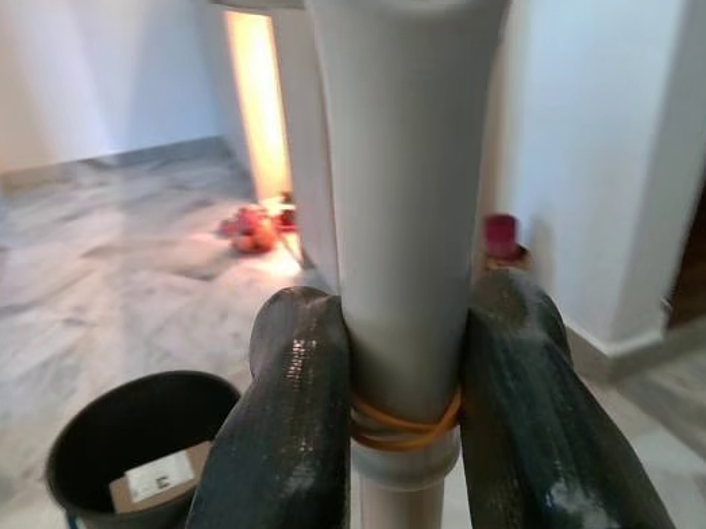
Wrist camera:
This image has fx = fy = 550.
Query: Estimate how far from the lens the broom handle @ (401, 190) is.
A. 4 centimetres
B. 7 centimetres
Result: B
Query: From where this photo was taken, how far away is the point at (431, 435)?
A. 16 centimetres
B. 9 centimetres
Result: B
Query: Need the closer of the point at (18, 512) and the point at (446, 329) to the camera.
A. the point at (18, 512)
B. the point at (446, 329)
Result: B
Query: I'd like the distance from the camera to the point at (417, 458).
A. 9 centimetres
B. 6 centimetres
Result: A
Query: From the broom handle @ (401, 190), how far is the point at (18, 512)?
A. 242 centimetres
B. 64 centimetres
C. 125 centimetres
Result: C
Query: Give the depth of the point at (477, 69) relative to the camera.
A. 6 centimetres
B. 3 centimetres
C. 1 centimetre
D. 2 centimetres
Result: A
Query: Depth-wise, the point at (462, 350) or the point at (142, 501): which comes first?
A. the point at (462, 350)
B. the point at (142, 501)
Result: A
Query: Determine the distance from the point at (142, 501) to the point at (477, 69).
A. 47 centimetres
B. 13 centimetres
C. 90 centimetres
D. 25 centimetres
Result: C
